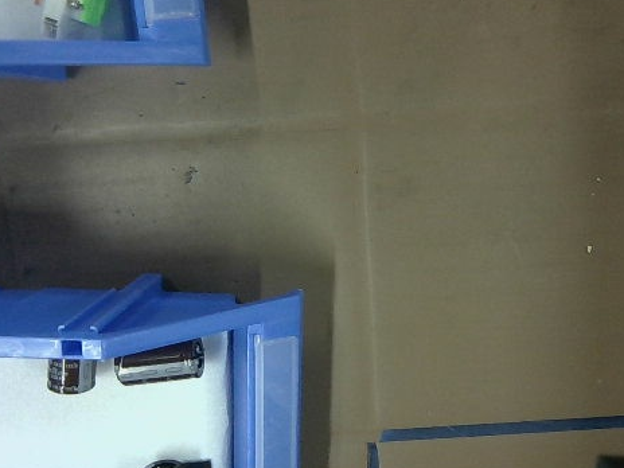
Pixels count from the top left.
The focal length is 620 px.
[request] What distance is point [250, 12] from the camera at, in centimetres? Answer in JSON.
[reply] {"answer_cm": 42}
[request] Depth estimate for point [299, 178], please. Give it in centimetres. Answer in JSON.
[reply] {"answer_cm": 44}
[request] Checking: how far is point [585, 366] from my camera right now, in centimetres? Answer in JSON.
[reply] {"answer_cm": 45}
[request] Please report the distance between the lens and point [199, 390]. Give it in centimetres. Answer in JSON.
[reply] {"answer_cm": 44}
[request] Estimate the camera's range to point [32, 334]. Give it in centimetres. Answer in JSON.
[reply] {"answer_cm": 33}
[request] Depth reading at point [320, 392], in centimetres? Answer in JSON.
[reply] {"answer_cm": 47}
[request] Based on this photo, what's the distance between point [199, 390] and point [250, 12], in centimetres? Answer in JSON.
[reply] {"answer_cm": 26}
